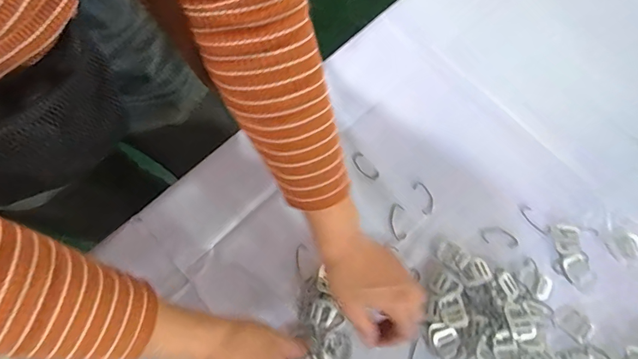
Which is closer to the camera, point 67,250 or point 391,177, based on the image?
point 67,250

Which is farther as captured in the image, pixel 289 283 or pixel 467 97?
pixel 467 97

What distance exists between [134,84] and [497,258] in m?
0.43

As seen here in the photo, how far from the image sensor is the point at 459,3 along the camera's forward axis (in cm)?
58.2

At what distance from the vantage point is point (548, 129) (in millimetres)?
503

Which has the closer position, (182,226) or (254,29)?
(254,29)

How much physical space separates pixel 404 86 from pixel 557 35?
0.23 meters

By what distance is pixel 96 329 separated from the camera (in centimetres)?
27.7

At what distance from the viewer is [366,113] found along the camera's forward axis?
511 millimetres

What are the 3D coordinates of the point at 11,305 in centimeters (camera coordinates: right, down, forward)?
(-17.6, 7.2, 23.6)

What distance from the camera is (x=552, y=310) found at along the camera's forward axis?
1.395 feet

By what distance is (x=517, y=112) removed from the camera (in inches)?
20.30

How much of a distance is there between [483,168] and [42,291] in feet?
1.44

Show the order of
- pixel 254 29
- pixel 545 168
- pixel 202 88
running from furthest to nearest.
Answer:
pixel 202 88, pixel 545 168, pixel 254 29

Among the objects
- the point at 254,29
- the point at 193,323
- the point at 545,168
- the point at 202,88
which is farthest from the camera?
the point at 202,88

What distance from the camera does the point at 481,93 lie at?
0.53 meters

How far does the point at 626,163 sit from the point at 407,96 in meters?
0.27

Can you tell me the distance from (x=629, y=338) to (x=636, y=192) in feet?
0.54

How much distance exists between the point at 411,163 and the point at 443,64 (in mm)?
151

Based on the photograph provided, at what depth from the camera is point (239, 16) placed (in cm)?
26.1

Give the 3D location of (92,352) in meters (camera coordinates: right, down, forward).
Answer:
(-0.149, 0.114, 0.273)

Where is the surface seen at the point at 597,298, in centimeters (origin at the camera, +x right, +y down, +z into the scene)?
(29.0, 12.3, 43.0)

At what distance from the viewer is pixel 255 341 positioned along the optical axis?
32.5 centimetres
